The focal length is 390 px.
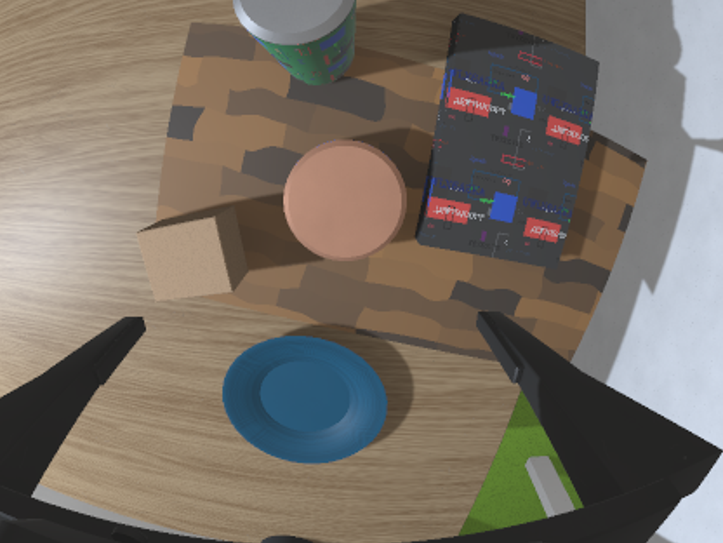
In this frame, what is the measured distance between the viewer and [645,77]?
0.498 meters

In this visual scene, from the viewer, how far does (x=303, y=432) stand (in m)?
0.362

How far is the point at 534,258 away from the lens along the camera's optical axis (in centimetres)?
28.6

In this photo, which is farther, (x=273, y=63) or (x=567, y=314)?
(x=567, y=314)

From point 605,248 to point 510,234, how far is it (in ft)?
0.385

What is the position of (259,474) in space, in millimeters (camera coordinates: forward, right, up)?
(390, -115, -233)

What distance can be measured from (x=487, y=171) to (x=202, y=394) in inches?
12.94

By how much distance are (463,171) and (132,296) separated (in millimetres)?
303

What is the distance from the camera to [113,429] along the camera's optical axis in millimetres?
370

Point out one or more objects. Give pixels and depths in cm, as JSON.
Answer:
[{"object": "can", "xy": [344, 201], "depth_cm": 25.6}, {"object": "plate", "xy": [305, 399], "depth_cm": 34.8}, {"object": "box", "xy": [193, 254], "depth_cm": 25.5}, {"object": "book", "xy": [506, 145], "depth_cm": 25.7}]

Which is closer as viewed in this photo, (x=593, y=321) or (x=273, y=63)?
(x=273, y=63)

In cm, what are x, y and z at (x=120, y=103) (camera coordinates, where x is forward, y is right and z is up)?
(25.6, -19.8, 14.1)

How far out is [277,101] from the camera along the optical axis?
0.264 m

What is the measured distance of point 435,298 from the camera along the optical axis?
320mm

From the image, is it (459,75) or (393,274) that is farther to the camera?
(393,274)

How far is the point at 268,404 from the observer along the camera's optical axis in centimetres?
35.0

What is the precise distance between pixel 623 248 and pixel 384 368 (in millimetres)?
545

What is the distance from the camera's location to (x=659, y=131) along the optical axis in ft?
1.591
